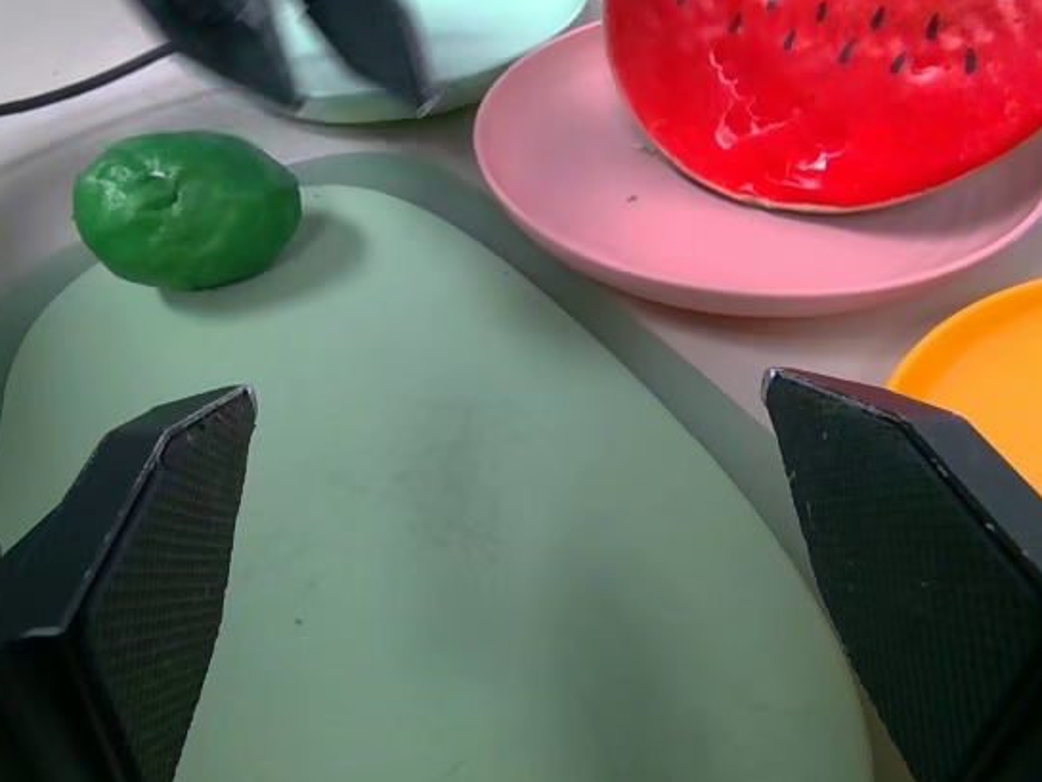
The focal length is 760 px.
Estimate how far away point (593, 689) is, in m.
0.16
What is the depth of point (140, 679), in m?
0.07
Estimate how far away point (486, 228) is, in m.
0.27
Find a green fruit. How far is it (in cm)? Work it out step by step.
Pixel: (190, 209)
Opposite edges: (73, 211), (301, 211)
Apparent size = 301 − 73 = 228 px
True size ≈ 7.2 cm
Depth = focal length × true size ÷ apparent size = 760 × 7.2 ÷ 228 = 24.0 cm
